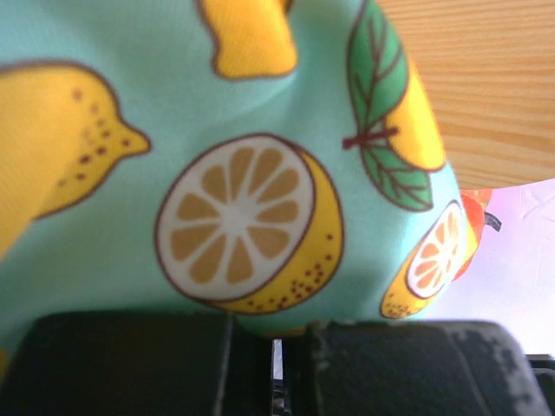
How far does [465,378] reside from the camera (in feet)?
0.099

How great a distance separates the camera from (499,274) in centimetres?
58.9

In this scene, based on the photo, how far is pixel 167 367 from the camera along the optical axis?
31 millimetres

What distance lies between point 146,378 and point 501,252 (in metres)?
0.688

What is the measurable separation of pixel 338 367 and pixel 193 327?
0.047ft

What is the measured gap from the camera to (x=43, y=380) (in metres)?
0.030

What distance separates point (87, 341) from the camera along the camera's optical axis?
3.2cm

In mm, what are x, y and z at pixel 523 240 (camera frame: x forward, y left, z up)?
(574, -410, -54)

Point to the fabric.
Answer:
[235, 217]

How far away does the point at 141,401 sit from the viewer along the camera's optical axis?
29 mm

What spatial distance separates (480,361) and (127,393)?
0.105 ft

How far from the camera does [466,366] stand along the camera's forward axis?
3.1 cm

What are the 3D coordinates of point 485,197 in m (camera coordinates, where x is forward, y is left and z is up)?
(0.458, -0.275, 0.016)

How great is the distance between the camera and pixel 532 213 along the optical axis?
0.568m
